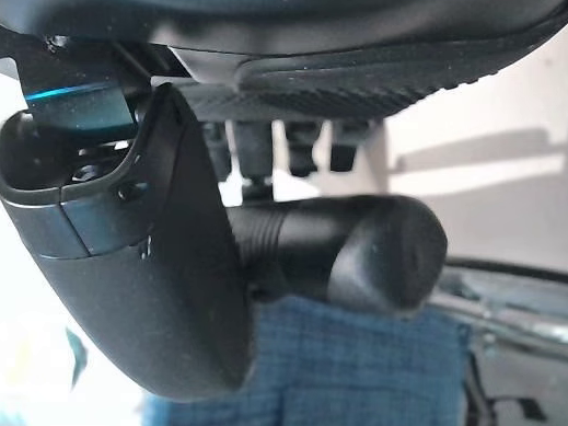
Can you tell how far the spot at pixel (164, 358) is from the camera? Use centimeters.
Around 6.9 cm.
Say which is nearer to the lens: the spot at pixel (364, 123) or the spot at pixel (414, 99).
The spot at pixel (414, 99).
Of the two, the spot at pixel (305, 114) and the spot at pixel (176, 227), which one is farther back?
The spot at pixel (305, 114).
Checking: how far is the spot at pixel (364, 228) from my camera right now? Use centimeters.
Around 7.8 cm.
distance from camera to the spot at pixel (426, 7)? Use centimeters.
Around 4.6 cm.
Could you work out the distance between the spot at pixel (364, 228) and the spot at pixel (426, 7)? Use centimeters.
Around 4.5 cm.
